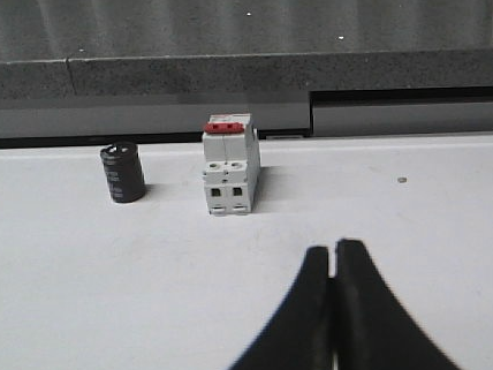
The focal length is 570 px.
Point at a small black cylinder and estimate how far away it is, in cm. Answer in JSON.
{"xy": [123, 173], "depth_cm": 48.4}
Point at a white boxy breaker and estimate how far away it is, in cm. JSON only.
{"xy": [228, 138], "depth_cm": 45.8}
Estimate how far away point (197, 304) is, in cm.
37.9
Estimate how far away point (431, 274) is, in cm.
39.6
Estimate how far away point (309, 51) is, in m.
0.547
